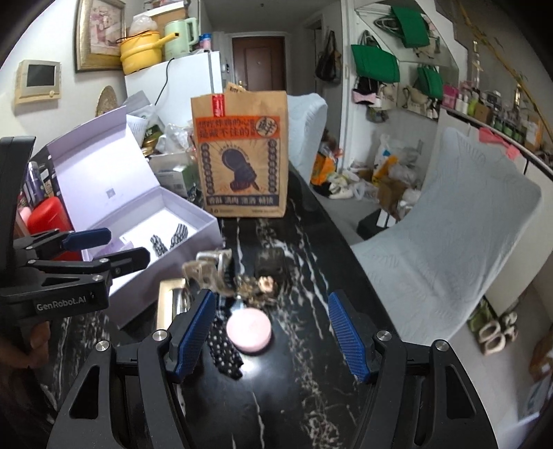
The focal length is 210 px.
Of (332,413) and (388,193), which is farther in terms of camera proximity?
(388,193)

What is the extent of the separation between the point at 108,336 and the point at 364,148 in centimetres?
228.7

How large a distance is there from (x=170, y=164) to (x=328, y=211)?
1416 millimetres

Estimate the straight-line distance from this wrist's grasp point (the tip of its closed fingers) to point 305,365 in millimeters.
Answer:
133

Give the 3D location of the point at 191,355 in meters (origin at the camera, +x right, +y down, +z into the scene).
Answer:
(-0.033, 0.049, 0.072)

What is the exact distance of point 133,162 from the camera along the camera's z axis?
15.36 inches

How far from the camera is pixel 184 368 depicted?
0.06 m

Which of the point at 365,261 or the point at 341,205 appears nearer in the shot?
the point at 365,261

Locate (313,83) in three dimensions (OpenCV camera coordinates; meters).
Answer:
(0.590, -2.201, 2.455)

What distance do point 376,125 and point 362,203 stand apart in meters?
0.85

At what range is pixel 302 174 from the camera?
2.138 ft

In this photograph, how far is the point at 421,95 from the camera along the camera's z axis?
142.6 centimetres

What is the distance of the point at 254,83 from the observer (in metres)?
3.03

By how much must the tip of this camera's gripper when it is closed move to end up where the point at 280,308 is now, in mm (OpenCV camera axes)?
(10, 56, 131)

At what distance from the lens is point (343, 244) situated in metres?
0.34

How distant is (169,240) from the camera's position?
362 millimetres

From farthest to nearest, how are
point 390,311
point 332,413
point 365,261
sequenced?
point 365,261 → point 390,311 → point 332,413

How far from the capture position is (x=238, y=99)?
0.27m

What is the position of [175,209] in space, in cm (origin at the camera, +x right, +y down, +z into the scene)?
(-20.2, -5.6, 41.1)

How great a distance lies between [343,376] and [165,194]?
0.45m

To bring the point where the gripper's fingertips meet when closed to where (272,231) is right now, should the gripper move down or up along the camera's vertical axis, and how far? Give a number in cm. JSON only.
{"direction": "up", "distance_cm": 4.4}

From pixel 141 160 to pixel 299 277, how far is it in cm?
42.6

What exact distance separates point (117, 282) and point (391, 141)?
87.86 inches

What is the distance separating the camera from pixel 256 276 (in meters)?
0.27

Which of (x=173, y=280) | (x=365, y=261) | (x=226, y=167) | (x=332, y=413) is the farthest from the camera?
(x=365, y=261)

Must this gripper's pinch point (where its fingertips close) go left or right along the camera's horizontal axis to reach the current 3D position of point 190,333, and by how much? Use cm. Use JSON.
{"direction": "left", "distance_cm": 3.5}

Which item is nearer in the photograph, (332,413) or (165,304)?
(332,413)
